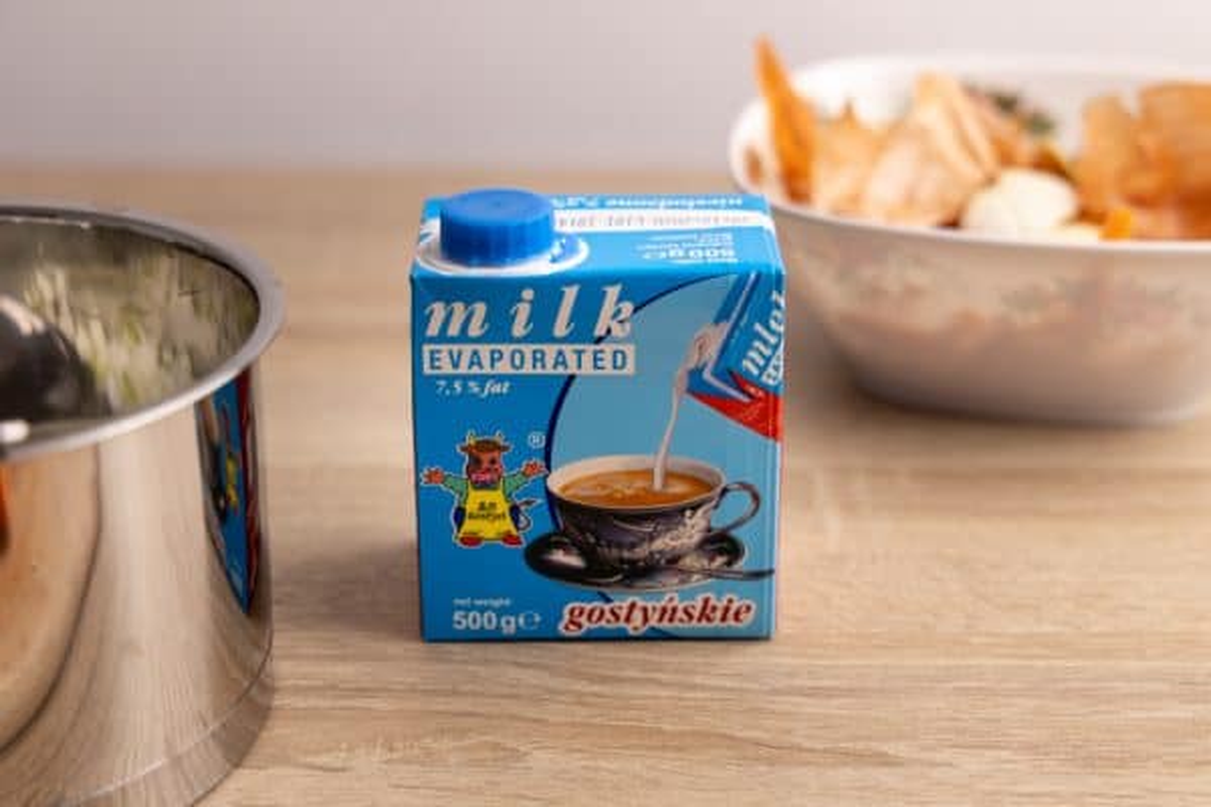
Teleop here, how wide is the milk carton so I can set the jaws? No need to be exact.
approximately 4 in
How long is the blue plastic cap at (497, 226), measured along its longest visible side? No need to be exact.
approximately 1 in
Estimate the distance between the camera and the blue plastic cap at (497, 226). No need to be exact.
approximately 27 in
